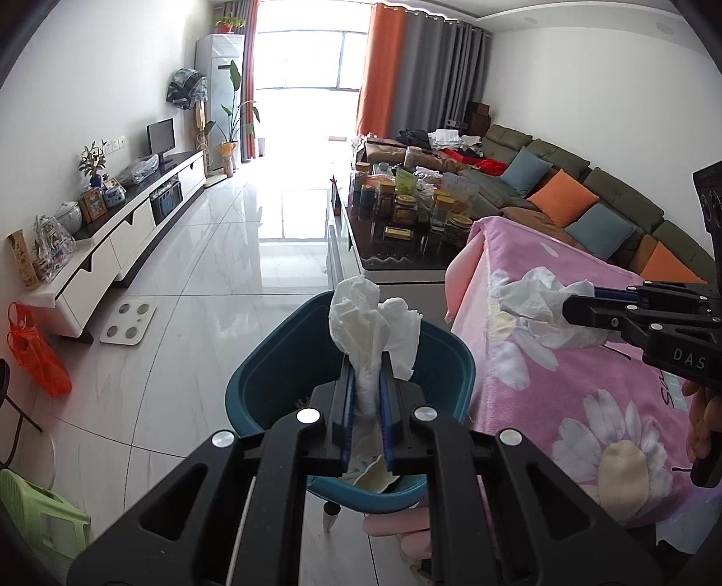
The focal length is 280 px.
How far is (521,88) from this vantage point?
6.671 feet

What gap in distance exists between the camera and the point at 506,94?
227.9 centimetres

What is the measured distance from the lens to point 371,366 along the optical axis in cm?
10.7

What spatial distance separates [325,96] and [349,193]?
9.966 feet

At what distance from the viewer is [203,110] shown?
6.321ft

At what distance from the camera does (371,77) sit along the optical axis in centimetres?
256.1

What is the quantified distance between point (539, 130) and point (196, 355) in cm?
316.2

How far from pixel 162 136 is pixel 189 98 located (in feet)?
1.772

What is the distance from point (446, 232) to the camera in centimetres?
96.2

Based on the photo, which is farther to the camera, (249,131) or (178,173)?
(249,131)

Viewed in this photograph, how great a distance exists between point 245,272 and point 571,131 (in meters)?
2.744

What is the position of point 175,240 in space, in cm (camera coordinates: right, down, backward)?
(-126.8, -34.1, -153.6)

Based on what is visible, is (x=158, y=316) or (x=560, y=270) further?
(x=158, y=316)

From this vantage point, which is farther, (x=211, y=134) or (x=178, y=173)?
(x=211, y=134)

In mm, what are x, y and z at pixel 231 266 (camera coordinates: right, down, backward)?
(-724, -133, -1397)

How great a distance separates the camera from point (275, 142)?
3406mm

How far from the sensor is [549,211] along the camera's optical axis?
152.5 centimetres

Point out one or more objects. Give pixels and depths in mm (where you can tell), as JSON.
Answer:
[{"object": "scale", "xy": [129, 322], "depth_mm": 951}, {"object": "white TV cabinet", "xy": [127, 235]}, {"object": "green stool", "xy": [41, 519]}, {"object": "teal trash bin", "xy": [280, 361]}, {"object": "crumpled white tissue", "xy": [375, 329], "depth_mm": 112}, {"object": "sofa", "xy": [618, 197]}]
